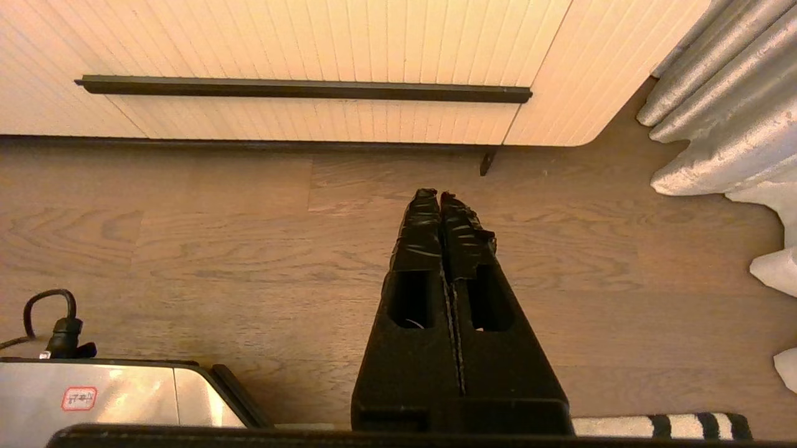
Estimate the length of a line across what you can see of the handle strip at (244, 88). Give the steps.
Physical size ≈ 59.7 cm
Edge pixels: (76, 84), (531, 96)
Size in pixels = √((531 - 76)² + (96 - 84)²) = 455 px
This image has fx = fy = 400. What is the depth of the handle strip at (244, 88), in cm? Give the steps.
Depth = focal length × physical size / size in pixels = 400 × 59.7 / 455 = 52.5 cm
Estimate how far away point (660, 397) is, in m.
0.637
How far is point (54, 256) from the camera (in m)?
0.732
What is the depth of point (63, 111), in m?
0.598
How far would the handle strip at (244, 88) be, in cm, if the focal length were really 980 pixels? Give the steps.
Depth = focal length × physical size / size in pixels = 980 × 59.7 / 455 = 128.6 cm
